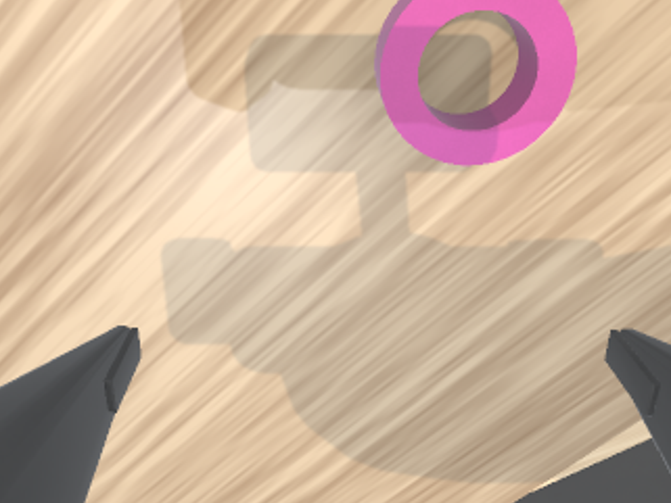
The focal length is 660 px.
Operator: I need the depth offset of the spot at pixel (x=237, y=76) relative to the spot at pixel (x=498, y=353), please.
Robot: -4.6 centimetres
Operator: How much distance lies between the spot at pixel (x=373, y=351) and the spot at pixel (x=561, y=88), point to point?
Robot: 11.0 centimetres
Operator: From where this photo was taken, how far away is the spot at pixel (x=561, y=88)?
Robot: 17.9 centimetres
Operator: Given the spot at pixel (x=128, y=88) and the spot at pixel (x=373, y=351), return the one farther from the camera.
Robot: the spot at pixel (x=373, y=351)
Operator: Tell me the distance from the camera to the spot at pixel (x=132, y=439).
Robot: 25.3 centimetres
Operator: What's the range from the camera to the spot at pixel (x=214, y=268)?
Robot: 22.1 centimetres
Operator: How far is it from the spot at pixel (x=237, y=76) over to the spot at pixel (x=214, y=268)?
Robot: 6.5 centimetres
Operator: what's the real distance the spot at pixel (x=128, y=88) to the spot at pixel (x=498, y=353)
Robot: 15.5 centimetres
